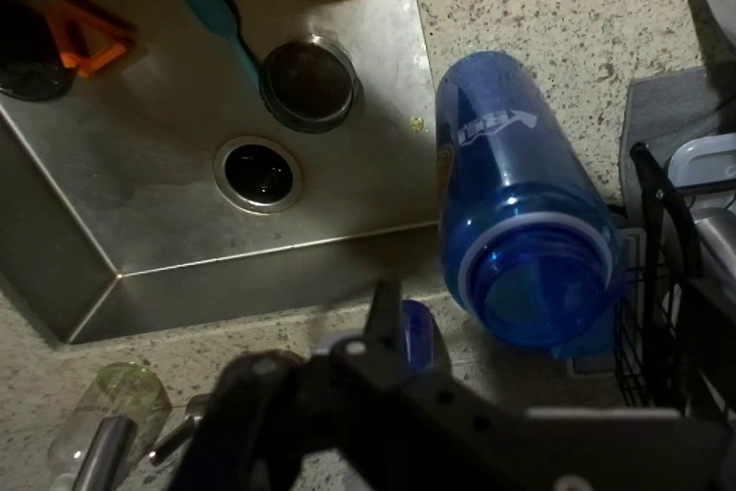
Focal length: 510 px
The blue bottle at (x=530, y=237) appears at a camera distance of 23.4 cm.
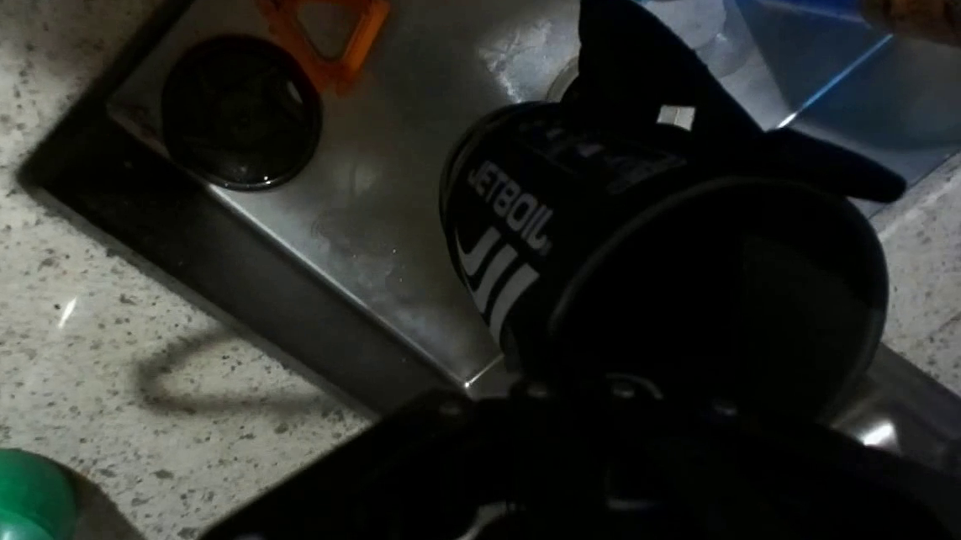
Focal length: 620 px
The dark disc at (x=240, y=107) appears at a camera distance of 43.8 cm.
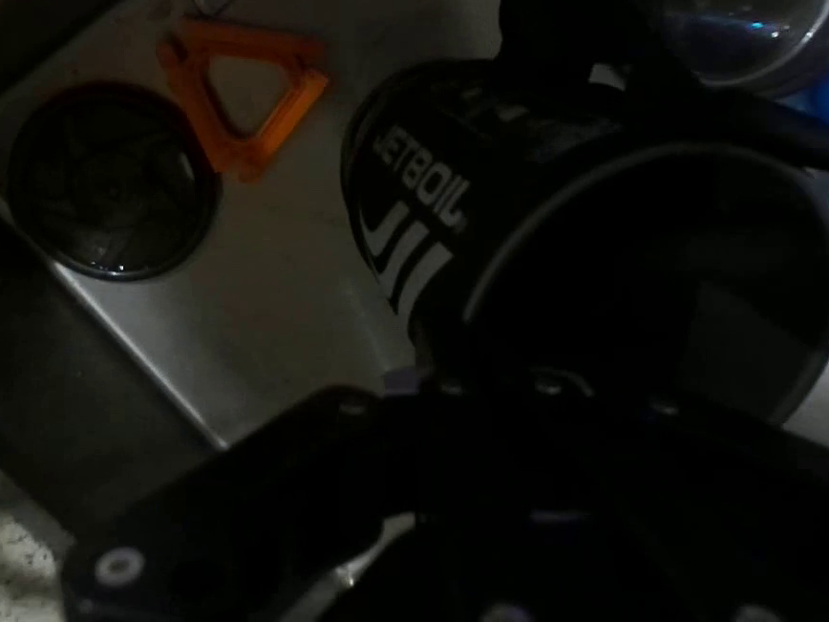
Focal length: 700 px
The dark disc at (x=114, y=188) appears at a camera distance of 38.2 cm.
